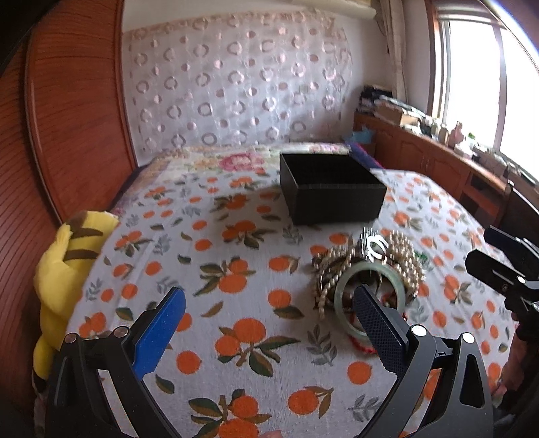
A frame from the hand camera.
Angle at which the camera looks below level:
37 degrees
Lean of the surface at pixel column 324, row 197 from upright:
1 degree
